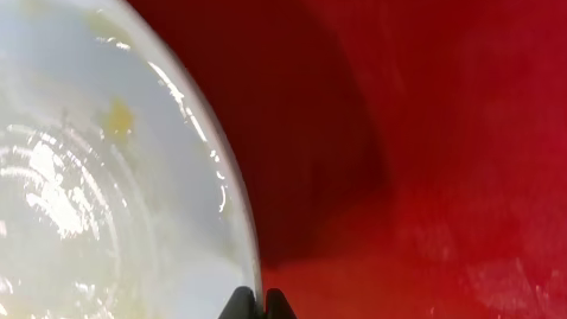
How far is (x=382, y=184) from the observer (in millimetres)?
98

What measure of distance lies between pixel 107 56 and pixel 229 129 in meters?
0.043

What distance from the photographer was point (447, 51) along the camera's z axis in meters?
0.088

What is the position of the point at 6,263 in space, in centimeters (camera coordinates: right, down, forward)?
(-10.1, 3.8, 13.2)

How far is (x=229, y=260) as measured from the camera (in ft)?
0.367

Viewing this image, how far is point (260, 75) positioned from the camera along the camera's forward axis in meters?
0.101

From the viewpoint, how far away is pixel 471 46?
3.42 inches

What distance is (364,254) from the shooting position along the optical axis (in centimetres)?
10.3

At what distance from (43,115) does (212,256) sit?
7.3cm

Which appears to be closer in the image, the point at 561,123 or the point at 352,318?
the point at 561,123

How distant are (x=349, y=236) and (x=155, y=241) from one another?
59 mm

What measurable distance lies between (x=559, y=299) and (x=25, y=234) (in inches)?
6.27

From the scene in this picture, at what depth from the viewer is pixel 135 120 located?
11.2 cm

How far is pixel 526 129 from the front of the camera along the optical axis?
0.285 feet

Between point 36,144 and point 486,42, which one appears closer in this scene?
point 486,42

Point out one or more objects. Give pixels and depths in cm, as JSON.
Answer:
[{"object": "tray floor", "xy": [451, 132], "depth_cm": 9.1}]

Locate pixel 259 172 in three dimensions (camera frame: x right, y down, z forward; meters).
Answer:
(-0.007, 0.004, 0.107)
